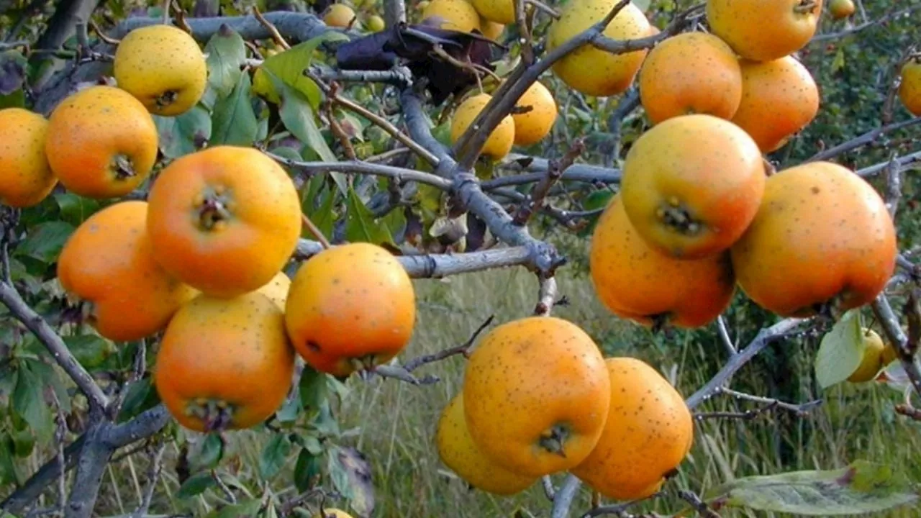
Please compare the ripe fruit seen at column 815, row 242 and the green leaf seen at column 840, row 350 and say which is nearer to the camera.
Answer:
the ripe fruit
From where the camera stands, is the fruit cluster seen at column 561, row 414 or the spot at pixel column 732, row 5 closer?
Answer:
the fruit cluster seen at column 561, row 414
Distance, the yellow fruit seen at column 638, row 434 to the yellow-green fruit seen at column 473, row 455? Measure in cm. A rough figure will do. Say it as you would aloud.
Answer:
three centimetres
